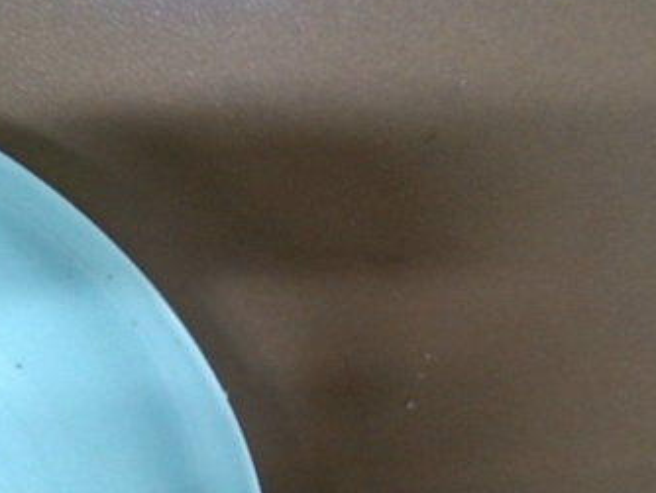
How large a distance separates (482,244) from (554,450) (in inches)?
1.83

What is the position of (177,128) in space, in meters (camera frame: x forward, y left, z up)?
(0.134, 0.026, 0.020)

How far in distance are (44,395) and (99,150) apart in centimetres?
4.6

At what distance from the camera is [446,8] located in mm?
134

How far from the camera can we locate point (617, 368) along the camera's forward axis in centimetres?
15.0

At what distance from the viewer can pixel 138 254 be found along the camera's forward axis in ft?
0.450

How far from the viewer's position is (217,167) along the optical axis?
0.136 m

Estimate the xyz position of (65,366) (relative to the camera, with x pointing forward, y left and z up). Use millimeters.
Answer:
(135, 48, -22)

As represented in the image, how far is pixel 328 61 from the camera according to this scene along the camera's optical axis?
13.4 centimetres

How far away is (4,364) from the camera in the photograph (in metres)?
0.135

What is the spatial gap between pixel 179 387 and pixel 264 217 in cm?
3.5

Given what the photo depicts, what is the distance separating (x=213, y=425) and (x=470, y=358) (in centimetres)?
5.1

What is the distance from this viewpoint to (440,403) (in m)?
0.149

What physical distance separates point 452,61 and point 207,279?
0.058m

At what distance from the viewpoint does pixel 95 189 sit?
5.29 inches

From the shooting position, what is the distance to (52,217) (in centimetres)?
13.1

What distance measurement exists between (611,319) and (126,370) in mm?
93

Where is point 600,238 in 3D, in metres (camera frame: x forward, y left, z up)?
(0.145, -0.051, 0.001)
